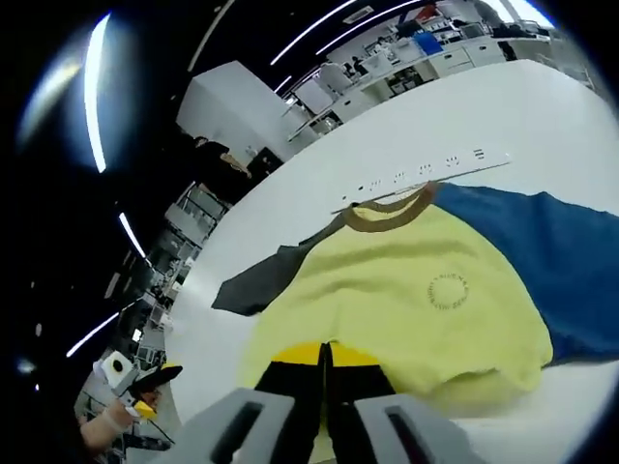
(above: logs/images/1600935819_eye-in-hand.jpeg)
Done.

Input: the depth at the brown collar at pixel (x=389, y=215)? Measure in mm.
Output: It's about 231 millimetres away.
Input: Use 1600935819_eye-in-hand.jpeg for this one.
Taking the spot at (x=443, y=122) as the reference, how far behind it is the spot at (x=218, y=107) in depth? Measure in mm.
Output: Estimated 1776 millimetres.
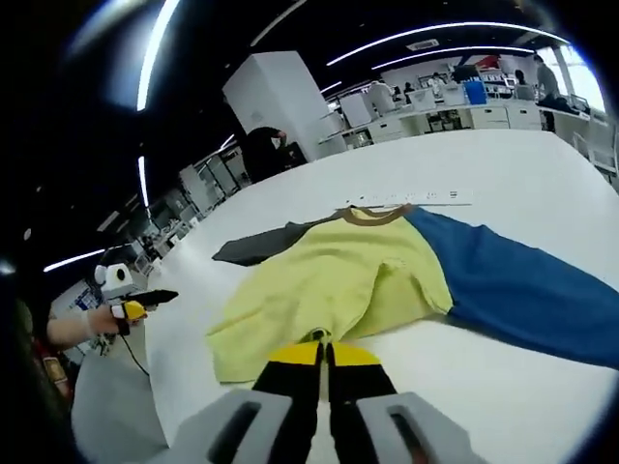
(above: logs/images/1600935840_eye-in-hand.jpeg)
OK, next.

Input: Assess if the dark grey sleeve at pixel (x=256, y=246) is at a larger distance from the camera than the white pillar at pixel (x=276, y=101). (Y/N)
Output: N
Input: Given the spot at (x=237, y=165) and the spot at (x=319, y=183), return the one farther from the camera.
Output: Looks like the spot at (x=237, y=165).
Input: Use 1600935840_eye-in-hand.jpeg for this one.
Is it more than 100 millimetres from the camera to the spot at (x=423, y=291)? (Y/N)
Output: Y
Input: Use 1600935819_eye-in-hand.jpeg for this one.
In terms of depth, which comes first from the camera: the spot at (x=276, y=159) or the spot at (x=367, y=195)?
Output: The spot at (x=367, y=195), it seems.
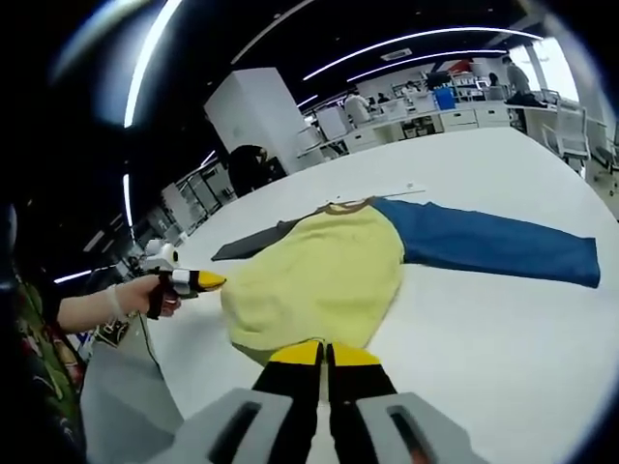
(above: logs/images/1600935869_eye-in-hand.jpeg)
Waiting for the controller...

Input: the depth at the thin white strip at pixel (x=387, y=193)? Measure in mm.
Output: It's roughly 443 millimetres from the lens.
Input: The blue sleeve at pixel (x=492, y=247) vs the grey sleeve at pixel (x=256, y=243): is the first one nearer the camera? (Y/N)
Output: Y
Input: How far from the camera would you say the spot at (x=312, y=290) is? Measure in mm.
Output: That's 257 millimetres.
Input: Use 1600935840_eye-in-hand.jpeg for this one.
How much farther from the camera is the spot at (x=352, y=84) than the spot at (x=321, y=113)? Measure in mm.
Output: That's about 1618 millimetres.
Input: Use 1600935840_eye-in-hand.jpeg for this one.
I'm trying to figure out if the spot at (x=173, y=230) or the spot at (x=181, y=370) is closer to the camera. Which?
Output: Going with the spot at (x=181, y=370).
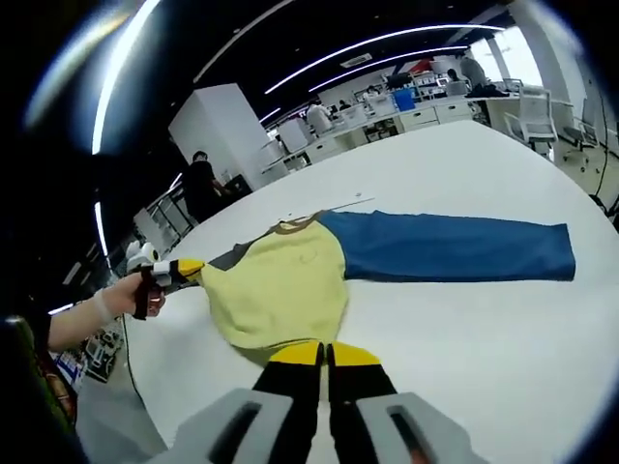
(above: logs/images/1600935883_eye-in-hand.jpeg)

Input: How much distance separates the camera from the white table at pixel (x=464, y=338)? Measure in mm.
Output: The white table at pixel (x=464, y=338) sits about 129 millimetres away.
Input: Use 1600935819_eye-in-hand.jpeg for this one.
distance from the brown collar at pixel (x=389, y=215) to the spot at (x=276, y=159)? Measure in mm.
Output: I get 2565 millimetres.
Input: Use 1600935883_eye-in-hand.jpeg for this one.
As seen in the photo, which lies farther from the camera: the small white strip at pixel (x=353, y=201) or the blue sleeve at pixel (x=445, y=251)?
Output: I think the small white strip.
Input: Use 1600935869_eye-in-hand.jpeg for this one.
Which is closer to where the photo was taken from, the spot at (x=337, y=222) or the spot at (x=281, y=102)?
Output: Looks like the spot at (x=337, y=222).
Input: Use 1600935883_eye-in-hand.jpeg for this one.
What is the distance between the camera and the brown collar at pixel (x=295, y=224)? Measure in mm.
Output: Around 460 millimetres.
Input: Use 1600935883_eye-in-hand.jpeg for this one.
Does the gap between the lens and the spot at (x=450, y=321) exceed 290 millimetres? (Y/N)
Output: N
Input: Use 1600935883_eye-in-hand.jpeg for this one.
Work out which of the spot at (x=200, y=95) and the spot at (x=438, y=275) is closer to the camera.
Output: It's the spot at (x=438, y=275).
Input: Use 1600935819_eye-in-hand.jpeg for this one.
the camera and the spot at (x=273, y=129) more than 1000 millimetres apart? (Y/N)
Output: Y
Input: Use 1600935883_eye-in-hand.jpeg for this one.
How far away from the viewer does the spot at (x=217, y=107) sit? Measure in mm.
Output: Somewhere near 2252 millimetres.
